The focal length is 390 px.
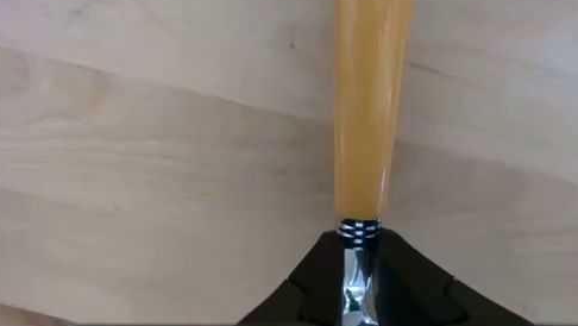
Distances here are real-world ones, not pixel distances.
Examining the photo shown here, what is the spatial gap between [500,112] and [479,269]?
5.1cm

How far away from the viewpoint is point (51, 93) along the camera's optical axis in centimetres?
12.4

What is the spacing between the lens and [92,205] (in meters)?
0.133

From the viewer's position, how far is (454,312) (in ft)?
0.190

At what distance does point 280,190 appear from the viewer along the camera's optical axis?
0.399 ft

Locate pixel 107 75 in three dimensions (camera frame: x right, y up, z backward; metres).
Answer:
(-0.054, 0.026, -0.119)

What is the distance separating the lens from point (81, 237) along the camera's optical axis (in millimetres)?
137

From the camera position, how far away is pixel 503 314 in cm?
5.7

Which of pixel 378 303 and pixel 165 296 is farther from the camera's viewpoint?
pixel 165 296

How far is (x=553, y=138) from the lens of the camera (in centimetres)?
10.5

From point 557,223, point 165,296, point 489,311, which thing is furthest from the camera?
point 165,296

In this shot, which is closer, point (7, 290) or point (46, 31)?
point (46, 31)

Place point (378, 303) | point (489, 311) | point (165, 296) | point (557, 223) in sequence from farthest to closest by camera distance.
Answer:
1. point (165, 296)
2. point (557, 223)
3. point (378, 303)
4. point (489, 311)

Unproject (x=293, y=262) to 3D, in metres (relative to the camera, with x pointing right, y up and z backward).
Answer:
(0.002, -0.033, -0.128)

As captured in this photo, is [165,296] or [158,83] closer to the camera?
[158,83]

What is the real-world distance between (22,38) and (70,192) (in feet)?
0.159

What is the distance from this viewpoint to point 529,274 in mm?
117

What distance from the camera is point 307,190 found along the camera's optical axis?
0.395 feet

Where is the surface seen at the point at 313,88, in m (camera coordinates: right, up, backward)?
(0.007, 0.021, -0.111)

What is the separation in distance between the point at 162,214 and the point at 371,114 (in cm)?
7.9

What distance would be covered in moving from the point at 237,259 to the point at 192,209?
2.3cm

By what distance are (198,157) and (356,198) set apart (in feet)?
0.176

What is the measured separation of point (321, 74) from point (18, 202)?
0.368 ft
